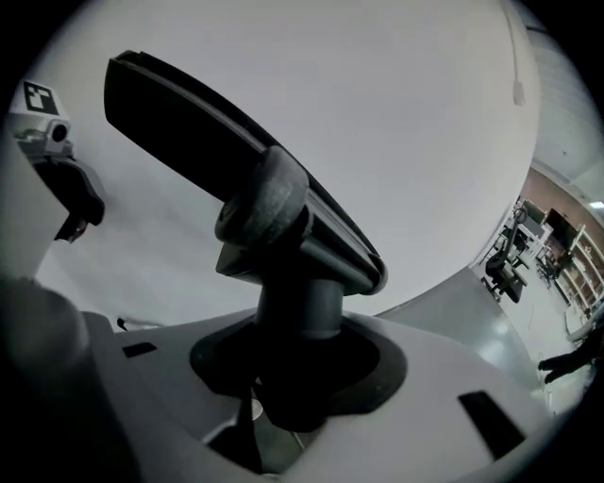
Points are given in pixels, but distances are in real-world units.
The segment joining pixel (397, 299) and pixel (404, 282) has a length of 21 cm.
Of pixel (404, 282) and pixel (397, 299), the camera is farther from pixel (397, 299).
